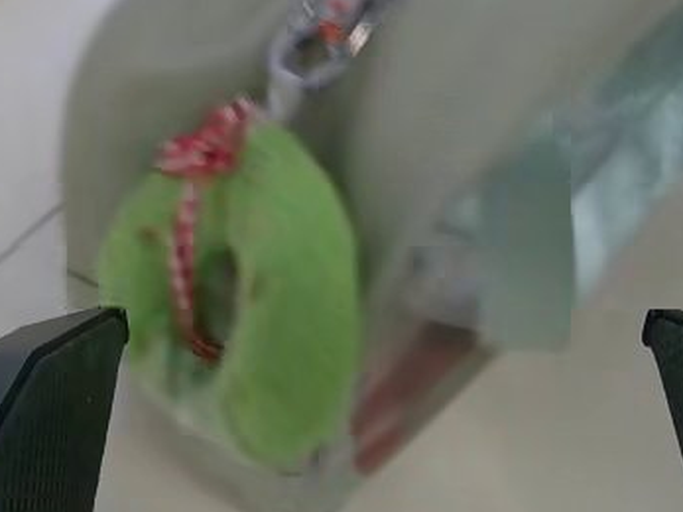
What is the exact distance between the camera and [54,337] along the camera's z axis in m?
0.083

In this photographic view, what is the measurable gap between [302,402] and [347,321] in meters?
0.015

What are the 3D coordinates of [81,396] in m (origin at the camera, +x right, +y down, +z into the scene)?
(-0.029, 0.016, 0.085)

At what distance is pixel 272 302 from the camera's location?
0.120 metres

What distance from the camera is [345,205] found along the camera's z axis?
0.133 meters

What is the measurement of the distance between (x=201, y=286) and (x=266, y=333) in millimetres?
19

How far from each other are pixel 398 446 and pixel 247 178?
142mm

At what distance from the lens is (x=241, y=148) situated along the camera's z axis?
126 mm

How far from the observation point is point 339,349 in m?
0.122

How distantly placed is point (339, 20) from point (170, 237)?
4.7 centimetres

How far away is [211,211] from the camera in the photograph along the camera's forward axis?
0.128 m

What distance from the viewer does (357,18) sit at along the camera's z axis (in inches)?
5.30

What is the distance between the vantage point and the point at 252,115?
12.8 centimetres

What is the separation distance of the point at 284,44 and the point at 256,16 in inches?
0.55

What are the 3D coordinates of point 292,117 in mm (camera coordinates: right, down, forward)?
(-8, -23, 132)

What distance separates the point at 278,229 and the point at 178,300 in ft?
0.086

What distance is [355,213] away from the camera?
5.22 inches

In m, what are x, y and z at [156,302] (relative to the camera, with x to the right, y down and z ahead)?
(-0.032, 0.008, 0.135)
